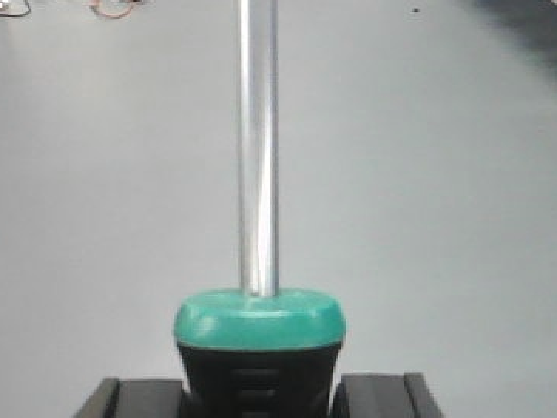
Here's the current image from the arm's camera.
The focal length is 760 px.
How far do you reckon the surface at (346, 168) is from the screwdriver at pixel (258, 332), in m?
1.89
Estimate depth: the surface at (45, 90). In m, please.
2.34
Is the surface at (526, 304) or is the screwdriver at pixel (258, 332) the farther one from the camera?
surface at (526, 304)
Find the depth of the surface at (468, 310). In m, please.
1.59
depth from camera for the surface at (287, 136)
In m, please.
2.10
